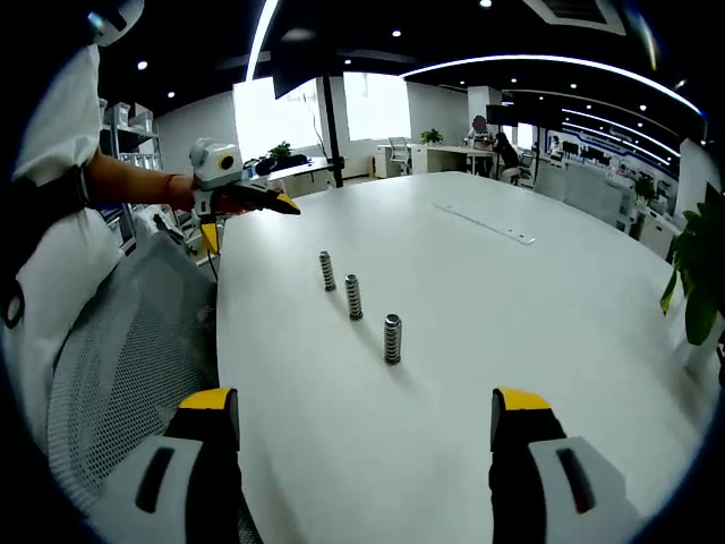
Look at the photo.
1. Is the sprung pins near (354, 297) nearer the camera than point (355, 104), or is it the reverse?
sprung pins near (354, 297)
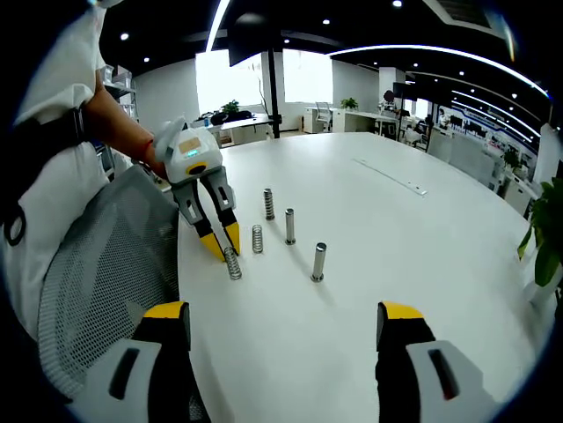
2. Is point (431, 298) nearer the camera than point (201, 96), or is it the reverse?
point (431, 298)
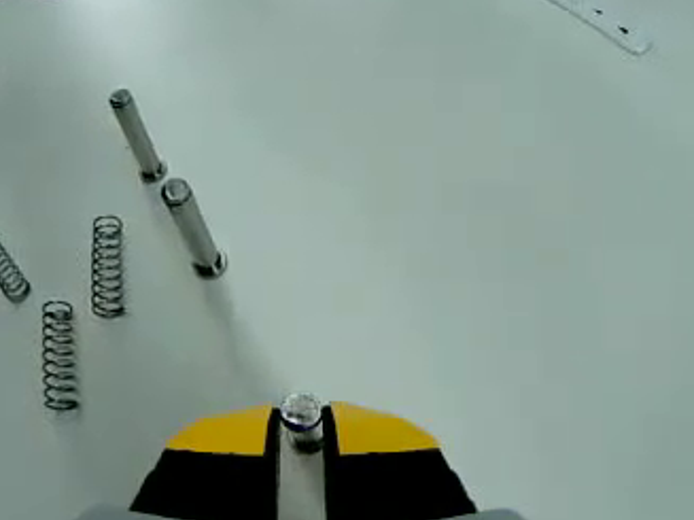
3. Is point (234, 317) nearer the camera than point (650, 41), or is it the reverse?
point (234, 317)
